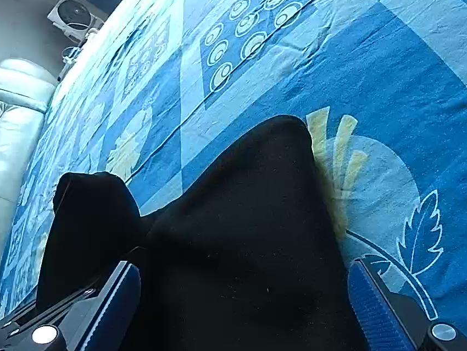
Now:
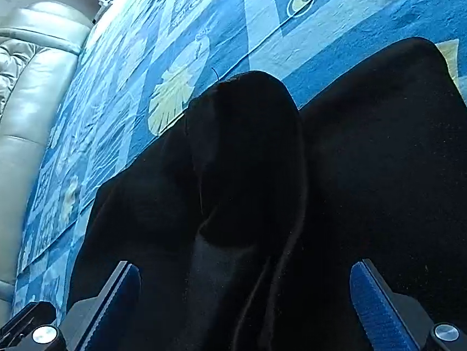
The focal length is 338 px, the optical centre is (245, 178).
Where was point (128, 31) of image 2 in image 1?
[89, 94]
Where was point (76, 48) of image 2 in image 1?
[42, 106]
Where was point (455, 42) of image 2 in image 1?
[327, 109]
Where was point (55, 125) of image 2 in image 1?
[24, 183]
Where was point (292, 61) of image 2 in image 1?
[210, 133]
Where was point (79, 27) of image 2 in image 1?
[45, 85]
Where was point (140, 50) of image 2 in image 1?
[99, 114]
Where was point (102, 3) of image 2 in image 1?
[66, 60]
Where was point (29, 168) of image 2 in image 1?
[2, 225]
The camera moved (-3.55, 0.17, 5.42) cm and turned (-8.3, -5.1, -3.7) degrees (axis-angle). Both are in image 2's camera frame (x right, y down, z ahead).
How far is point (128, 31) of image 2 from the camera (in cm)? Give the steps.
Same point in image 1: (89, 94)
Lens distortion: too large to triangulate
Depth by eye ~ 80.8 cm
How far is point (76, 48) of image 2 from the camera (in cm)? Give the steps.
Same point in image 1: (42, 106)
Lens distortion: too large to triangulate
Depth by eye ~ 155.0 cm
